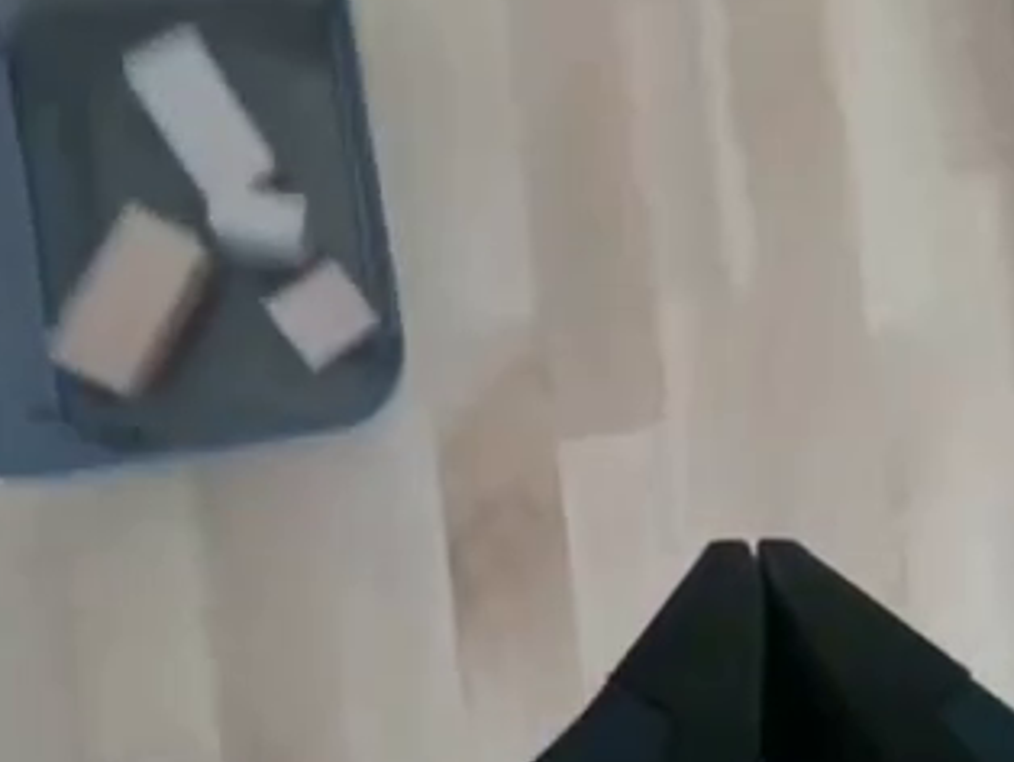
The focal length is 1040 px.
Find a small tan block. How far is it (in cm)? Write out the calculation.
Location: (134, 298)
Edge pixels: (89, 379), (175, 223)
Span in the image = √((175 - 89)² + (379 - 223)²) = 178 px
Real span ≈ 6.1 cm
Distance from the camera = focal length · real span / span in the image = 1040 · 6.1 / 178 = 35.6 cm
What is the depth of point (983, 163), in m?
0.47
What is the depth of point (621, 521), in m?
0.42
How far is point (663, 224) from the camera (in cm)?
43.4
